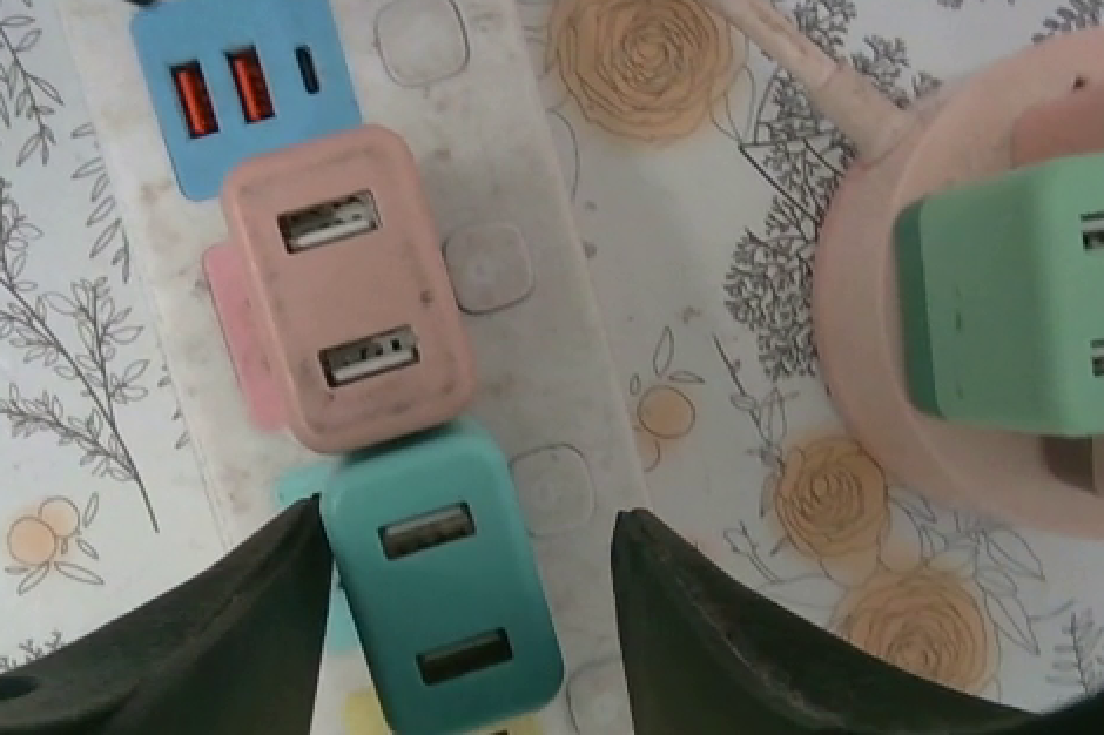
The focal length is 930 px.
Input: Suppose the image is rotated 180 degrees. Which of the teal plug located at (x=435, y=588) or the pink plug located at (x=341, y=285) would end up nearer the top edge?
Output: The teal plug
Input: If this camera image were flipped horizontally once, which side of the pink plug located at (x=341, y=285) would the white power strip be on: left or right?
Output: Left
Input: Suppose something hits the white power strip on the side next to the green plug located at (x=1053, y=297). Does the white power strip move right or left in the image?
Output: Left
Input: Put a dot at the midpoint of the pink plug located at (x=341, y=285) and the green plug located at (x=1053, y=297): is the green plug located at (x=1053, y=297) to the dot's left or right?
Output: Right
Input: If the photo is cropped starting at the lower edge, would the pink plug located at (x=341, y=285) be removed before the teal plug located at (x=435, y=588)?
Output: No
